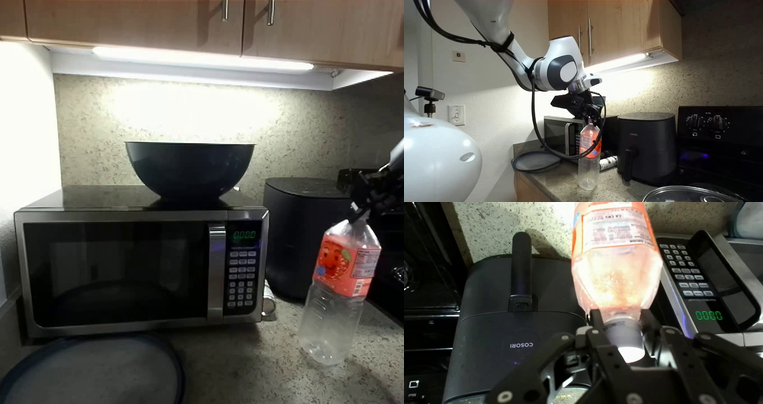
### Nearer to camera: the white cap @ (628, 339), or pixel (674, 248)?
Closer: the white cap @ (628, 339)

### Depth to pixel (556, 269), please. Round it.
About 0.45 m.

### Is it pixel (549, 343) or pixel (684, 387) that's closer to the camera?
I'd say pixel (684, 387).

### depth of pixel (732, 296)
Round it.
0.33 m.

